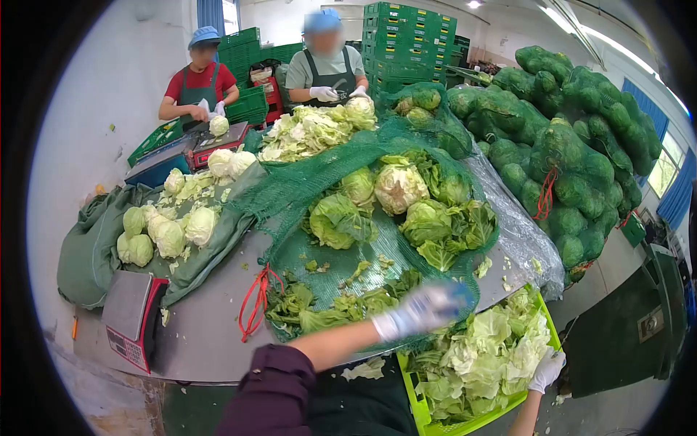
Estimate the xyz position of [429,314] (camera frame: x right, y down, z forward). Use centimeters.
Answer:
(11.3, 15.9, 38.5)

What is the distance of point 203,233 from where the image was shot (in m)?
0.568

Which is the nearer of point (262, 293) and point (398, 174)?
point (262, 293)

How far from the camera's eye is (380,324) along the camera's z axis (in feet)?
1.246

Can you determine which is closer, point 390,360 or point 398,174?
point 390,360

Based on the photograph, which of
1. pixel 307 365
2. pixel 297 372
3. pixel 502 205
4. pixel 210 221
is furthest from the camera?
pixel 502 205

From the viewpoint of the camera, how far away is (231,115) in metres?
1.654

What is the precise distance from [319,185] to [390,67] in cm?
226.9

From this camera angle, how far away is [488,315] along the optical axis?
0.503 m

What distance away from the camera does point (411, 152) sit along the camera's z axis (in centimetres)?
74.0

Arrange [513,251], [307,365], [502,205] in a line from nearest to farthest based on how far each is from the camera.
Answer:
1. [307,365]
2. [513,251]
3. [502,205]

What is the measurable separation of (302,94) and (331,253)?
0.944m

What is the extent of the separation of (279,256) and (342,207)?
9.76 inches

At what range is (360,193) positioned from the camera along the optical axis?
0.702 m

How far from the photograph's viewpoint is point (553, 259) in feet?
2.062

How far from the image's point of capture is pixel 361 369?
0.520 m

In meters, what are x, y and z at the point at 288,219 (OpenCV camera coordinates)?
(-0.220, -0.026, 0.584)

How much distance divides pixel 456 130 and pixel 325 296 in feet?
2.897

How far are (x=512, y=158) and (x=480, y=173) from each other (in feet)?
0.609

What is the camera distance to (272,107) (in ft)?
8.225

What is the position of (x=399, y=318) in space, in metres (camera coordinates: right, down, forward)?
(0.058, 0.165, 0.389)

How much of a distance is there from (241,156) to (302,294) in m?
0.612

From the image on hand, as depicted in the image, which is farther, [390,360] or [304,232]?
[304,232]
